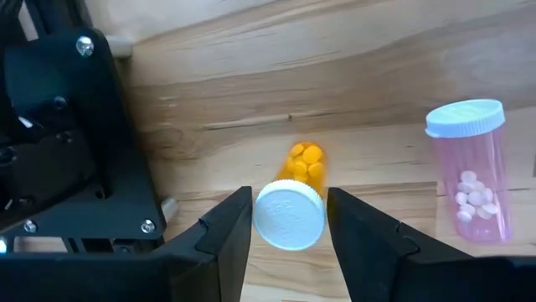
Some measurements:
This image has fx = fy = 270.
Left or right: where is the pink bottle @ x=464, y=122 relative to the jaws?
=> right
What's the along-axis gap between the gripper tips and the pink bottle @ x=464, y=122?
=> approx. 0.5 in
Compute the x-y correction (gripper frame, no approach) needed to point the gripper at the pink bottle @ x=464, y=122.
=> 2.8 in to the right, 1.1 in up
